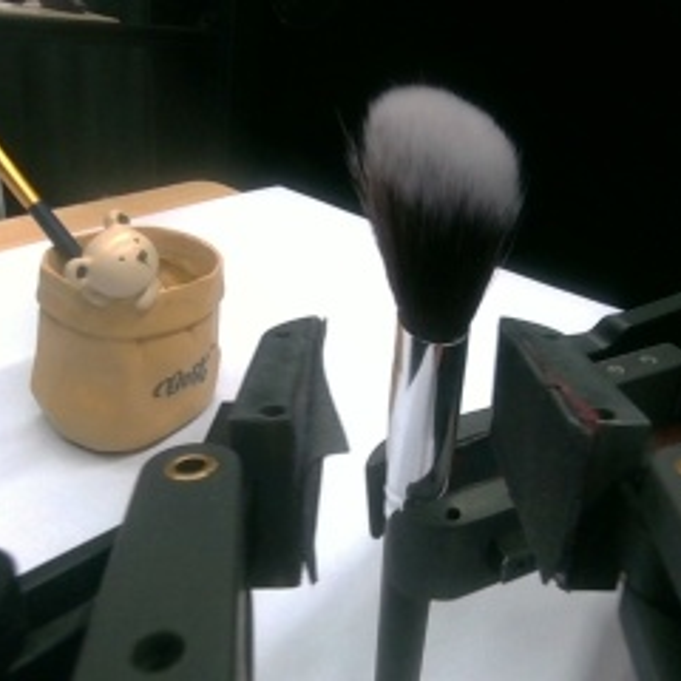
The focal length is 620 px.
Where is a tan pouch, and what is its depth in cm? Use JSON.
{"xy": [126, 367], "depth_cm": 25.0}
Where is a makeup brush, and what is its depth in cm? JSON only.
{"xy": [435, 165], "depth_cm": 7.5}
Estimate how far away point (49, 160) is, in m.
1.753
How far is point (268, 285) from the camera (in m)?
0.440
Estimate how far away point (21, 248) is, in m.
0.437
